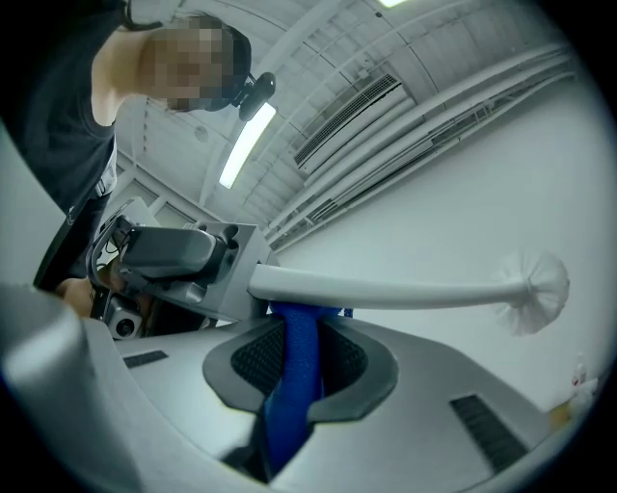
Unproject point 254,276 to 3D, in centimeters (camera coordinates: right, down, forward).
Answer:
(-3.1, 2.1, 8.4)

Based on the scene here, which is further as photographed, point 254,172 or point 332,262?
point 254,172

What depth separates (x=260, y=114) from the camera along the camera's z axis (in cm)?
102.3

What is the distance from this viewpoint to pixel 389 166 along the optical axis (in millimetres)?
1269

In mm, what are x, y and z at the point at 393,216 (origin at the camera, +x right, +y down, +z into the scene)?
(775, -226, 1169)

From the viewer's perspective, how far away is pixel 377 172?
135.3cm

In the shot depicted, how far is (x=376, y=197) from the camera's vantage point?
1462 millimetres

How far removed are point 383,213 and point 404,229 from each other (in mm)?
316

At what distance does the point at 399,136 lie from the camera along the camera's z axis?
101.0 cm

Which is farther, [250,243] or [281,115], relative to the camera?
[281,115]

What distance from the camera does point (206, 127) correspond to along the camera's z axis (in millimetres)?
1139

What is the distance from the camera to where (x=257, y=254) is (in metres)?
0.089

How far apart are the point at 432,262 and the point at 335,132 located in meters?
1.300

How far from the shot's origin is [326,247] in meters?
1.700

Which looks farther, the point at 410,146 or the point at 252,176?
the point at 252,176

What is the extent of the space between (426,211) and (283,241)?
227.0 cm

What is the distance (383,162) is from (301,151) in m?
0.850
